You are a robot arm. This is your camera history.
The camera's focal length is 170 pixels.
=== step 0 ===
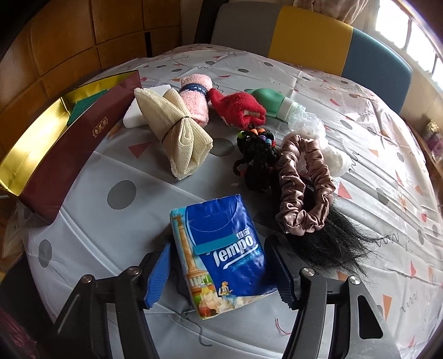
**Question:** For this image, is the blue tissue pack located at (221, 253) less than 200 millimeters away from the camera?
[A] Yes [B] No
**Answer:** [A]

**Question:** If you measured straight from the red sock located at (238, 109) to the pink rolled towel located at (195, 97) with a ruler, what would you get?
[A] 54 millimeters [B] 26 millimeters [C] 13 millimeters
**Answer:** [A]

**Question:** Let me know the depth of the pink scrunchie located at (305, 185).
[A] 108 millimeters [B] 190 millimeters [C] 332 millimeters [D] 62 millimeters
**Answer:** [A]

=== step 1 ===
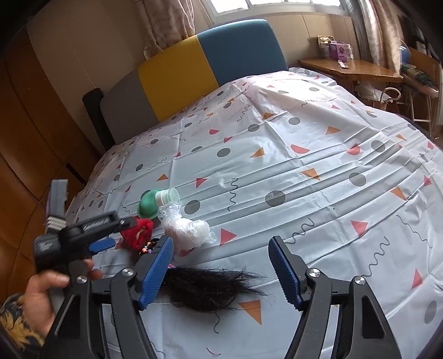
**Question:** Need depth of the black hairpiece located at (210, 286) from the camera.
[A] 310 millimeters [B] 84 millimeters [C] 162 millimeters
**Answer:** [C]

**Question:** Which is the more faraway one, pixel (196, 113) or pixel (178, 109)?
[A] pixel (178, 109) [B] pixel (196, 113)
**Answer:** [A]

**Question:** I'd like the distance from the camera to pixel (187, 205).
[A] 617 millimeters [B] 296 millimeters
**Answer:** [B]

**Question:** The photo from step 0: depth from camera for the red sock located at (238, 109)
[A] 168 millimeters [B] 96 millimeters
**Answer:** [A]

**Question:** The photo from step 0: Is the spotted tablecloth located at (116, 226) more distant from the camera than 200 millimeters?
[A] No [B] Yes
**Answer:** [A]

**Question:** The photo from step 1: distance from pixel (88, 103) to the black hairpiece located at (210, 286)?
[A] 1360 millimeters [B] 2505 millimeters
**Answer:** [A]

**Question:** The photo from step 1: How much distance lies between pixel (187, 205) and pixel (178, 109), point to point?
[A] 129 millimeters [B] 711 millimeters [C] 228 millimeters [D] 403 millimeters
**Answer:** [B]

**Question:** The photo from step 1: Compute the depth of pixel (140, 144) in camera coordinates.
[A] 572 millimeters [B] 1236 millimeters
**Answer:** [A]

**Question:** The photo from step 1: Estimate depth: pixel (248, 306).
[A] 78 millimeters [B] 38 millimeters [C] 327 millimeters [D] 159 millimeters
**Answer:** [D]

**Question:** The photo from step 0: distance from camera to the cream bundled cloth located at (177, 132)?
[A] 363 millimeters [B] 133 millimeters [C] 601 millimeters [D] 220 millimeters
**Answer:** [B]

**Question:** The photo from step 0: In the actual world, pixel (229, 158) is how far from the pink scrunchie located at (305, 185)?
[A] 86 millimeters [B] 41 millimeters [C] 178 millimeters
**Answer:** [A]

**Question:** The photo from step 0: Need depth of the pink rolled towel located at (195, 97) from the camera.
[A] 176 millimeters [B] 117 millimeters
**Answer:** [A]

